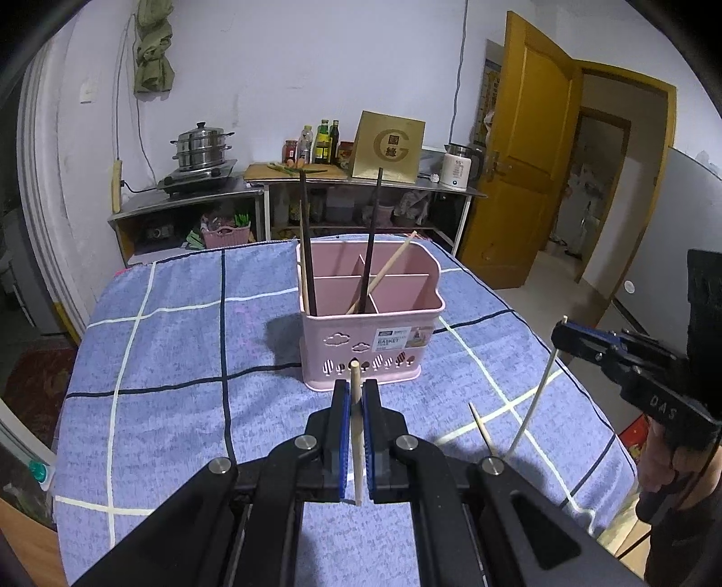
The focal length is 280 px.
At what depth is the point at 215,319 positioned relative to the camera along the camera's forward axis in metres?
0.376

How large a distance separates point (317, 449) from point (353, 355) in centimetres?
21.2

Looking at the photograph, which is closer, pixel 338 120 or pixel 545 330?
pixel 338 120

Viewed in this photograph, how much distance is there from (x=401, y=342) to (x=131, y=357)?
1.207 ft

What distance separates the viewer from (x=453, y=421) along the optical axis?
0.959 ft

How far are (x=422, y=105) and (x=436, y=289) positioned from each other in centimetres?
159.8

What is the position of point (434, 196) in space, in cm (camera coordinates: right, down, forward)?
(48.8, -76.1, 160.7)

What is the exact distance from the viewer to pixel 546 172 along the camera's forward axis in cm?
134.7

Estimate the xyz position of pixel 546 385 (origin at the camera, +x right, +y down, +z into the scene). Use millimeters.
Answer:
(285, 105, 341)

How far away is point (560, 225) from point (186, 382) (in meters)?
4.033

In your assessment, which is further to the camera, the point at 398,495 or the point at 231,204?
the point at 231,204

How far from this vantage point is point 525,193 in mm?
1418

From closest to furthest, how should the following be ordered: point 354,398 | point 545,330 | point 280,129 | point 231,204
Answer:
point 354,398 < point 231,204 < point 280,129 < point 545,330

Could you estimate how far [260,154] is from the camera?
4.155 feet

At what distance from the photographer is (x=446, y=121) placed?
136.6cm

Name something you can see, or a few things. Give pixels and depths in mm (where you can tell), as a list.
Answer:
- blue checked cloth (181,361): 308 mm
- pink basket (370,348): 289 mm
- pale wooden chopstick (357,434)

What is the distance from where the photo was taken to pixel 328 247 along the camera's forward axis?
30.4 centimetres

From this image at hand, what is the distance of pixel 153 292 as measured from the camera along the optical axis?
0.402 m
